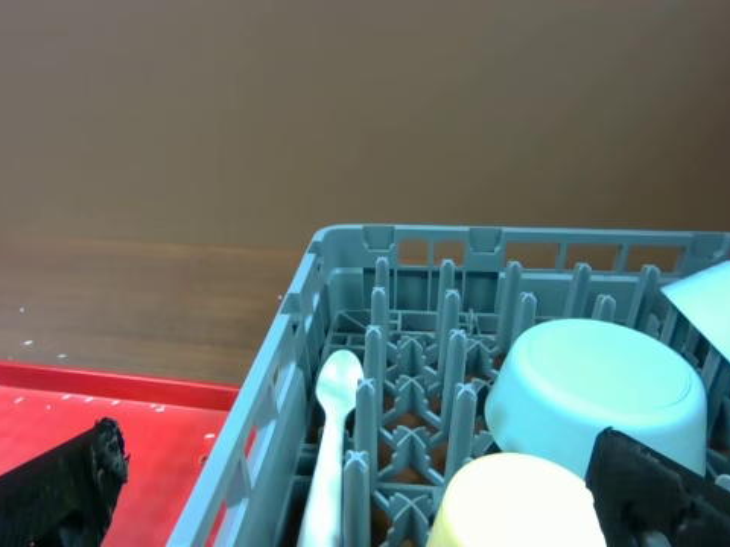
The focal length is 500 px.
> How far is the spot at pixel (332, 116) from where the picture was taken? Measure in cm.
58.2 centimetres
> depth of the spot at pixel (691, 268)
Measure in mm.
431 millimetres
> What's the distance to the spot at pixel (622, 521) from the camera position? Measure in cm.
8.5 centimetres
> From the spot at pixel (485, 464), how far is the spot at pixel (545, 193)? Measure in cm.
47.0 centimetres
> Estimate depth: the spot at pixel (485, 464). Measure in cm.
17.9 centimetres
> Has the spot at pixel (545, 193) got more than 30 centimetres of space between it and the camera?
Yes
